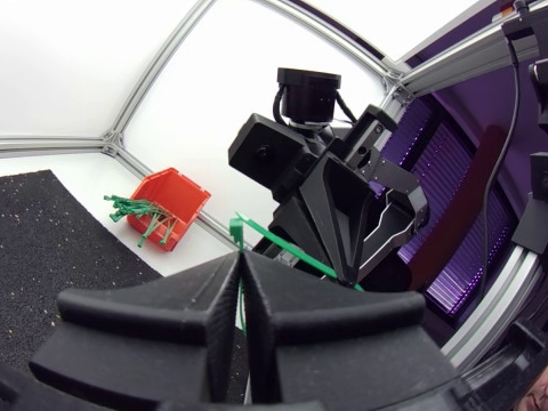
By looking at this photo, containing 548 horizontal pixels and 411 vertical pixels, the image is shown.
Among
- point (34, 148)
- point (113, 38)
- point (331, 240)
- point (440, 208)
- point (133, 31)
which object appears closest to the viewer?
point (331, 240)

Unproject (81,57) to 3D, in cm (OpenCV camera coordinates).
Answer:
(-46.3, -36.1, 42.6)

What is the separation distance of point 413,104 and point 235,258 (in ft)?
9.706

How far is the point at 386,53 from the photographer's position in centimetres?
64.3

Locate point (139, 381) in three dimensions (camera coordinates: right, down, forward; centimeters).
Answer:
(-2.0, 3.0, 3.1)

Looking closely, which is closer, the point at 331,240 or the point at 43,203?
the point at 331,240

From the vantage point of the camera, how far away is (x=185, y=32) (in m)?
0.690

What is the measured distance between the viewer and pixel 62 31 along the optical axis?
12.42 inches

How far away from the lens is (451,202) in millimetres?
2139

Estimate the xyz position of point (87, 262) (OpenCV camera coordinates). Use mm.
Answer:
(-303, 101, 340)

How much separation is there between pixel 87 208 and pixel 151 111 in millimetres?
455

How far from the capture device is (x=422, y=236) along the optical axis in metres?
2.195

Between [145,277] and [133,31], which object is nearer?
[145,277]

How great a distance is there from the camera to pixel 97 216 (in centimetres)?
46.7

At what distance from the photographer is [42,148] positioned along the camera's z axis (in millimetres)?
447

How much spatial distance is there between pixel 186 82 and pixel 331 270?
82.0 centimetres

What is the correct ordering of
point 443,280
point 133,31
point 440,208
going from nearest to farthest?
point 133,31 < point 440,208 < point 443,280

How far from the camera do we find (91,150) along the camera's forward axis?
66.5 cm

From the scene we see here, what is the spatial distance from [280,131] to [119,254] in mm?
400

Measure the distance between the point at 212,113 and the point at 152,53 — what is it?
0.304 meters

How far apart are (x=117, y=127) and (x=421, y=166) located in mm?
2693

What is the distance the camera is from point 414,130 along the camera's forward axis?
2.429m

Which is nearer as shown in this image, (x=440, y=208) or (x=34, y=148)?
(x=34, y=148)
